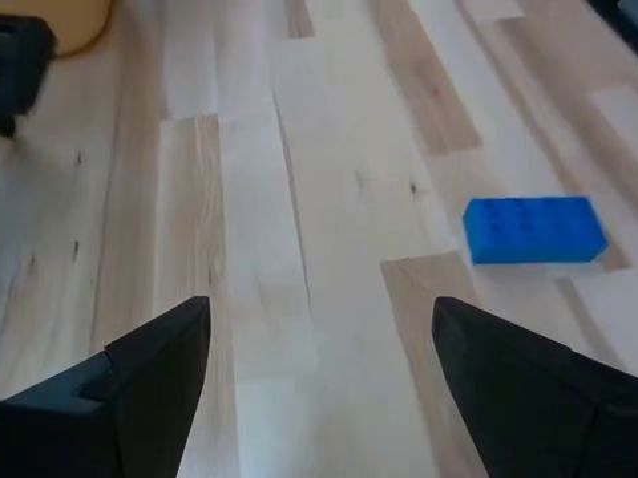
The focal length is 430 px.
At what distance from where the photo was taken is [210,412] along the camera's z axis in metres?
0.20

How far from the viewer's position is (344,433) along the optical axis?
0.20 meters

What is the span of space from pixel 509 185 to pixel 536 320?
0.297 ft

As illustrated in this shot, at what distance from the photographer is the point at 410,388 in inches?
8.37

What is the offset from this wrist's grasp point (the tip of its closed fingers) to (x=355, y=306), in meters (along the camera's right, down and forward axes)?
(0.018, 0.016, 0.126)

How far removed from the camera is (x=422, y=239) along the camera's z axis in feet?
0.85

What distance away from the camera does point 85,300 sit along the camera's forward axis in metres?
0.24

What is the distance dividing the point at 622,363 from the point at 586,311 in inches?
1.12

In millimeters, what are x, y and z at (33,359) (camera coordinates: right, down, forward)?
(-154, 65, 218)

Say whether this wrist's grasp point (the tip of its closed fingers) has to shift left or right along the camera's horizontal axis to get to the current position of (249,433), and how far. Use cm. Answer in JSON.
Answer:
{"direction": "left", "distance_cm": 3.5}

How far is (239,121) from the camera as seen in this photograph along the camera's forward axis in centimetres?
31.4

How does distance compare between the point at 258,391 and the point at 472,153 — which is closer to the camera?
the point at 258,391

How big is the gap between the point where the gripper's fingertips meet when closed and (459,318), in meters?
0.03

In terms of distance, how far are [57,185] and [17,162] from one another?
0.146 ft

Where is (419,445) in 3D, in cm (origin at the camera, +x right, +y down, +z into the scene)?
(4.5, 9.4, 19.9)

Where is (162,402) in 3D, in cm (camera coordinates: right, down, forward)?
(-2.8, 2.9, 7.4)

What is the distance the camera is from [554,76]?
1.098 ft

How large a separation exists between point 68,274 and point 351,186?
183 millimetres

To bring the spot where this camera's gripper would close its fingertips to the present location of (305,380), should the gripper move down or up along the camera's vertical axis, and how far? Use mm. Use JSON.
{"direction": "down", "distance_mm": 51}

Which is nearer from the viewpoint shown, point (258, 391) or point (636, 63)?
point (258, 391)

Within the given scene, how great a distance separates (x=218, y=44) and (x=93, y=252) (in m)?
0.21

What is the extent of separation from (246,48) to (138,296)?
0.23m

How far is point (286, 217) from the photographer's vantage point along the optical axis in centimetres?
26.8

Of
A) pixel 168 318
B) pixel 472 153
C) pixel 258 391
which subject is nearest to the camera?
pixel 168 318

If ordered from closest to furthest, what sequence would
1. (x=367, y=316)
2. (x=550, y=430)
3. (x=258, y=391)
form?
(x=550, y=430), (x=258, y=391), (x=367, y=316)

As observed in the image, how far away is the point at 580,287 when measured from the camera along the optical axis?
0.24 metres

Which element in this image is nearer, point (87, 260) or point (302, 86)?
point (87, 260)
